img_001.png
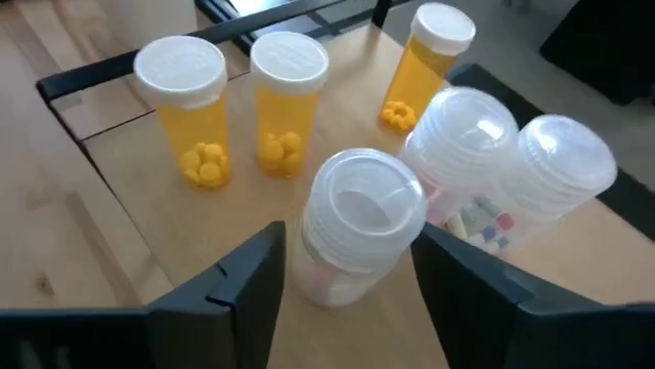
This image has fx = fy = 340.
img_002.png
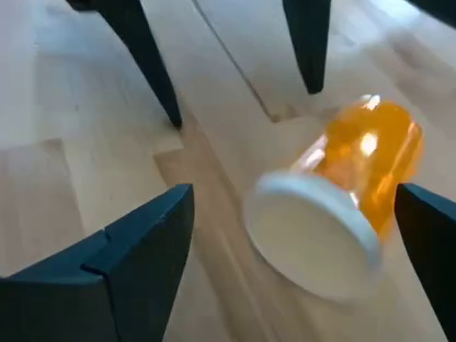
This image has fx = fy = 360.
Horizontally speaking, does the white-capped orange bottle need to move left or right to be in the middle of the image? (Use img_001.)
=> Right.
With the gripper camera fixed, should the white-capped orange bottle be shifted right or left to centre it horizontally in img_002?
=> Left.
